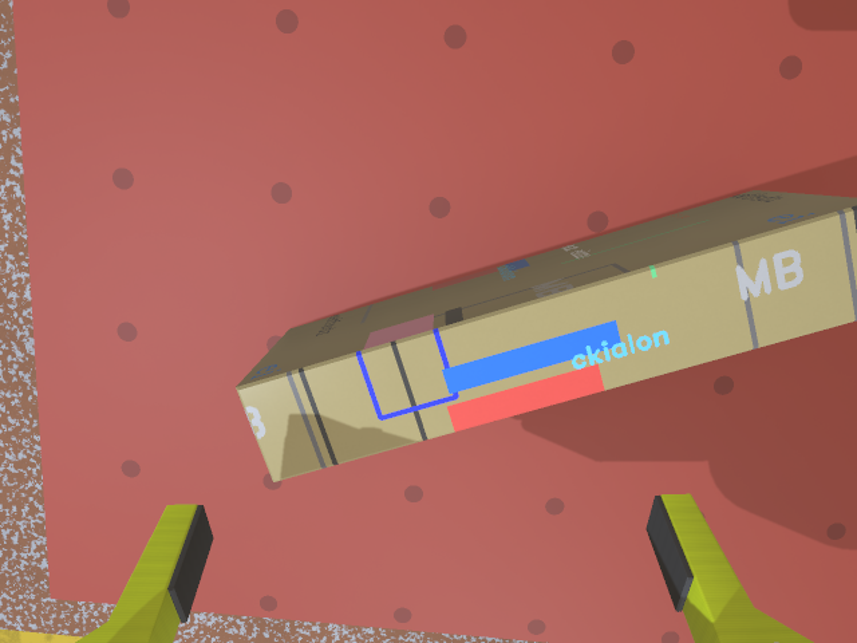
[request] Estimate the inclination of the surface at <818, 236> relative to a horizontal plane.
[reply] 0 degrees
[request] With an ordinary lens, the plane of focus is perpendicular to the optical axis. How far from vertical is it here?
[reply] 76 degrees
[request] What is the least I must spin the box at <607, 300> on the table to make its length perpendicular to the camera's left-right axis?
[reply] 69 degrees
